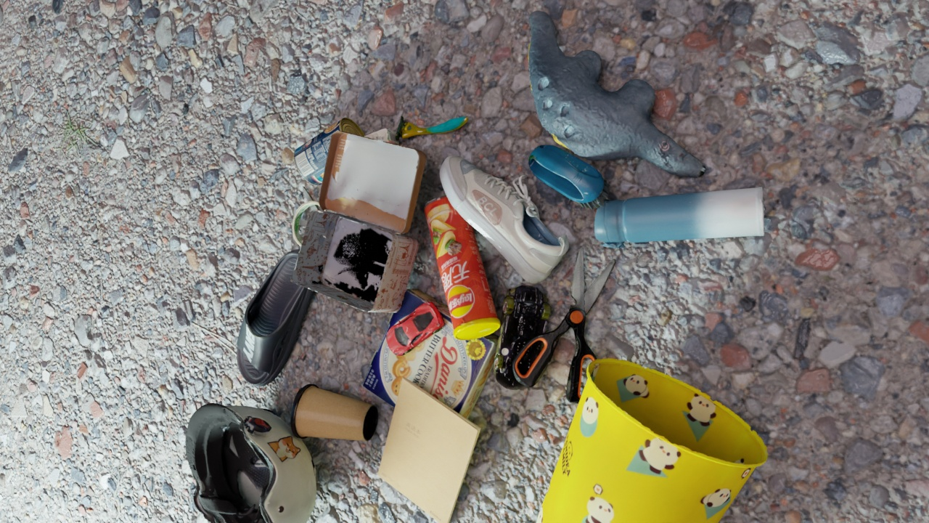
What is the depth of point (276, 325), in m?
1.147
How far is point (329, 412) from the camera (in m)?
1.079
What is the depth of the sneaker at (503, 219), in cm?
99.2
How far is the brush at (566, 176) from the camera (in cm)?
94.6
